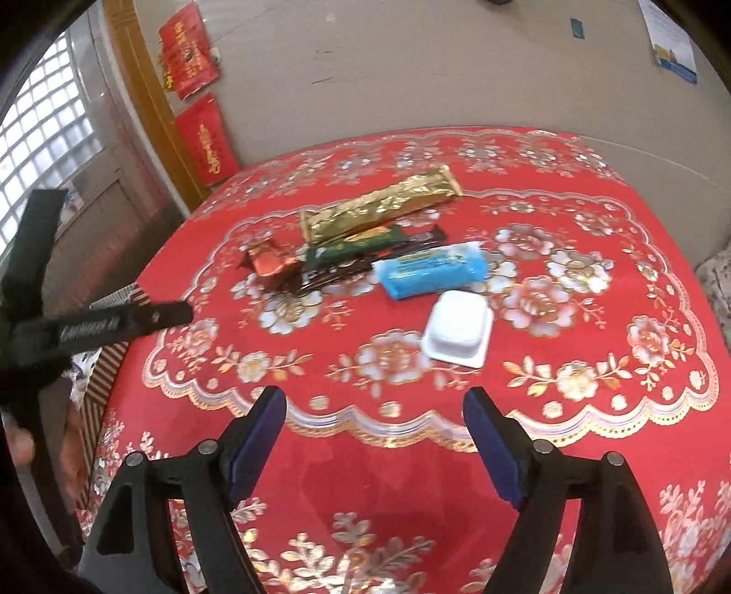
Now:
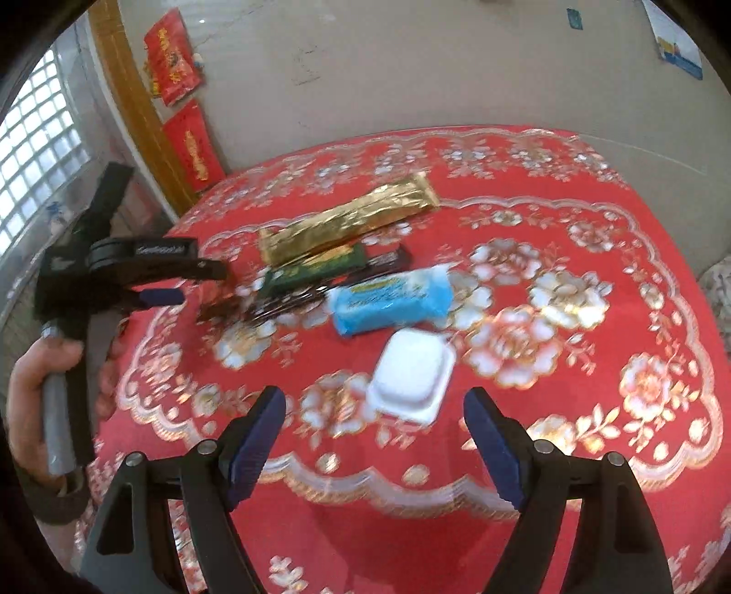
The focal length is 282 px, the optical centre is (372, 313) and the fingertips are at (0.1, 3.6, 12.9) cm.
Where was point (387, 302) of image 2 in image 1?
[433, 268]
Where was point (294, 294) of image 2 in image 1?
[340, 266]
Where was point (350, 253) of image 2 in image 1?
[389, 232]
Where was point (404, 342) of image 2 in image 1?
[452, 301]
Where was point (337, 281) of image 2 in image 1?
[380, 255]
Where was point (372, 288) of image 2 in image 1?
[418, 258]
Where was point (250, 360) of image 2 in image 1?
[299, 326]
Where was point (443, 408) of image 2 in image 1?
[488, 355]
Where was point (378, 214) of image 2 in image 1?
[411, 200]
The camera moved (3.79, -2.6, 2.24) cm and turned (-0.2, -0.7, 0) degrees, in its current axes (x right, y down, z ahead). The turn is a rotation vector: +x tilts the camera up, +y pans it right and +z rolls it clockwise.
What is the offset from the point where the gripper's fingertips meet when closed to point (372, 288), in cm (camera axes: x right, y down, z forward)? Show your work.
Match in image 1: (418, 258)
Lens distortion: small
Without the rotation = (418, 258) rotated by (0.2, 0.7, 0) degrees = (422, 257)
Disparity in x = 422 - 372 = 50 px
Pixels from centre = 422 - 372 = 50 px
Depth = (focal length · move right - pixels from centre · move ahead) / disparity = (282 · 3.79 - 50 · 2.24) / 50 = (1068.78 - 112) / 50 = 956.78 / 50 = 19.1 cm
Right of the camera = (x - centre x) · depth / focal length = (372 - 372) · 19.1 / 282 = 0.0 cm
Down from the camera = (y - centre y) · depth / focal length = (288 - 313) · 19.1 / 282 = -1.7 cm
From the fingertips = (right, down, depth) - fingertips = (0.0, -1.7, 19.1) - (0.1, 3.6, 12.9) = (-0.1, -5.3, 6.2) cm
Between the fingers? no
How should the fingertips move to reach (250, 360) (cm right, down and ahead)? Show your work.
Match in image 1: (299, 326)
Lens distortion: too large to triangulate
Estimated depth ≈ 20.1 cm
Right of the camera ≈ -9.4 cm
Down from the camera ≈ 3.6 cm
From the fingertips = (right, down, depth) - fingertips = (-9.4, 3.6, 20.1) - (0.1, 3.6, 12.9) = (-9.5, 0.0, 7.2) cm
Between the fingers? no
